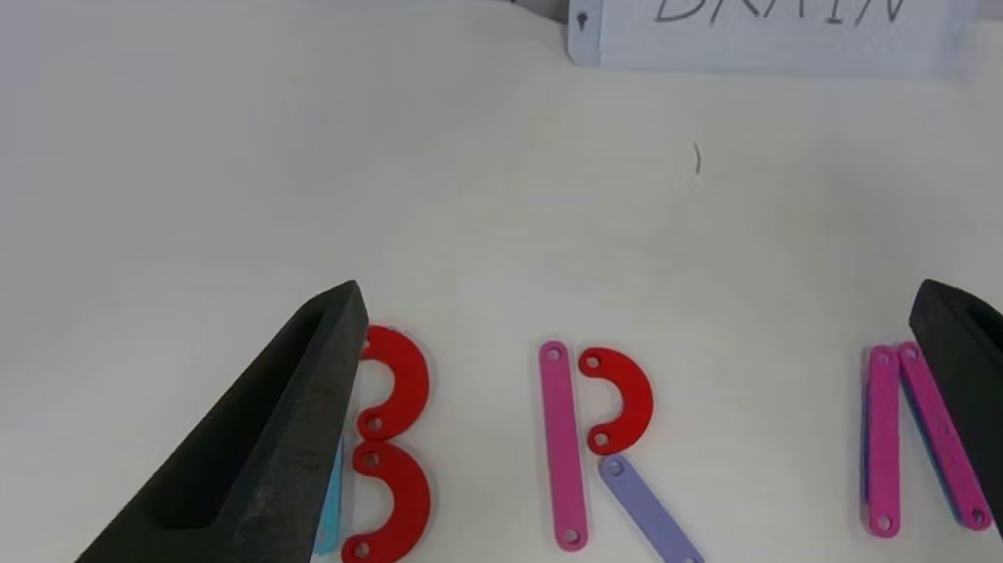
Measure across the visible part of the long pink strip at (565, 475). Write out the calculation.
True span ~ 12.9 cm
Edge pixels: (554, 341), (572, 550)
Span in pixels = sqrt((572 - 554)**2 + (550 - 341)**2) = 210 px
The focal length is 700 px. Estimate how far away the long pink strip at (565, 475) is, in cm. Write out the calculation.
Depth = focal length * true span / span in pixels = 700 * 12.9 / 210 = 43.0 cm
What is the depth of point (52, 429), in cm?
38.3
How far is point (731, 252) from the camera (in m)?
0.504
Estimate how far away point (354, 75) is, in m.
0.514
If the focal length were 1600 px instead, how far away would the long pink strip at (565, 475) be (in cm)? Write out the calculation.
Depth = focal length * true span / span in pixels = 1600 * 12.9 / 210 = 98.3 cm
